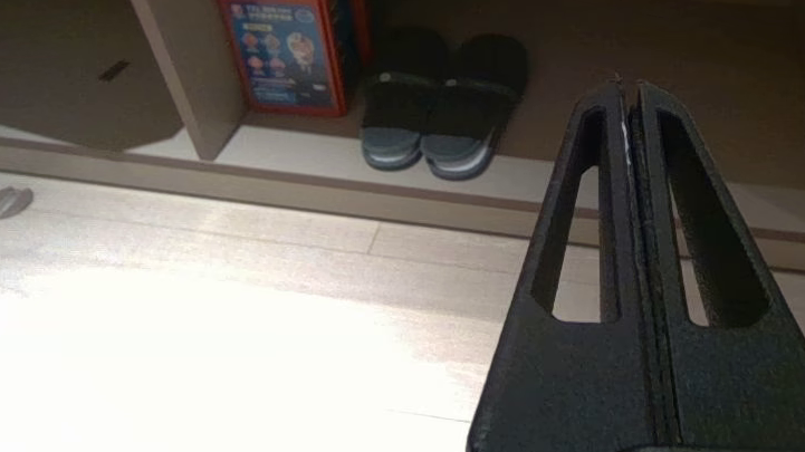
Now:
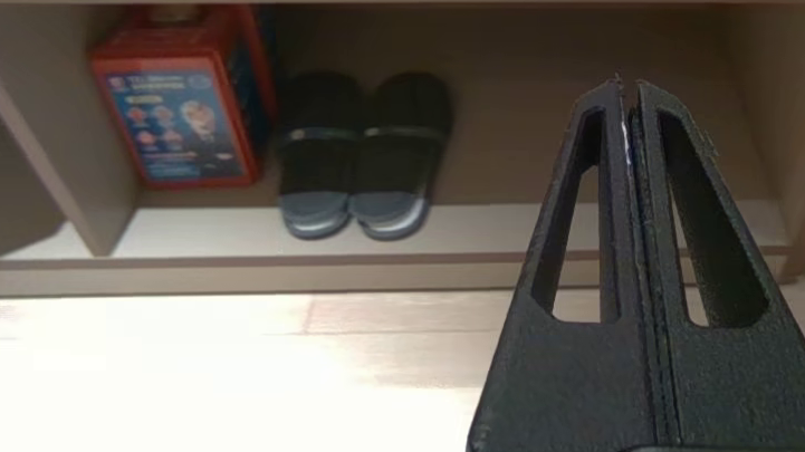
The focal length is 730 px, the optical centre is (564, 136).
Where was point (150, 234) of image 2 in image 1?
[249, 148]
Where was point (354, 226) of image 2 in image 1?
[423, 162]
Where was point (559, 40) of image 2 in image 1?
[640, 22]
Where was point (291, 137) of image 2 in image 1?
[379, 79]
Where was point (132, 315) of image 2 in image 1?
[225, 217]
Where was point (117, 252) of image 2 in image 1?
[220, 159]
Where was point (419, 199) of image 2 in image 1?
[484, 146]
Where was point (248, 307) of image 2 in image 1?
[323, 224]
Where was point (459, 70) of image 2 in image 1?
[540, 39]
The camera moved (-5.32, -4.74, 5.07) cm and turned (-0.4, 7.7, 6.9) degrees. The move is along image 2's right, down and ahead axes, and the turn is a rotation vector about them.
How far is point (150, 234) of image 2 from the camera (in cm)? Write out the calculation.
Match in image 1: (249, 148)
Lens distortion: small
Corrected for the turn = (249, 148) rotated by (0.4, -7.7, -6.9) degrees = (129, 190)
Disparity in y = 190 - 234 = -44 px
Pixels from centre = 190 - 136 = 54 px
Depth = (focal length × move down - pixels from centre × move ahead) / disparity = (730 × (-4.74) - 54 × 5.07) / (-44) = (-3460.2 - 273.78) / (-44) = -3733.98 / (-44) = 84.9 cm
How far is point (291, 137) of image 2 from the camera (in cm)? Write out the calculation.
Match in image 1: (379, 79)
Lens distortion: small
Corrected for the turn = (379, 79) rotated by (0.4, -7.7, -6.9) degrees = (264, 101)
Disparity in y = 101 - 137 = -36 px
Pixels from centre = 101 - 136 = -35 px
Depth = (focal length × move down - pixels from centre × move ahead) / disparity = (730 × (-4.74) - (-35) × 5.07) / (-36) = (-3460.2 - (-177.45)) / (-36) = -3282.75 / (-36) = 91.2 cm
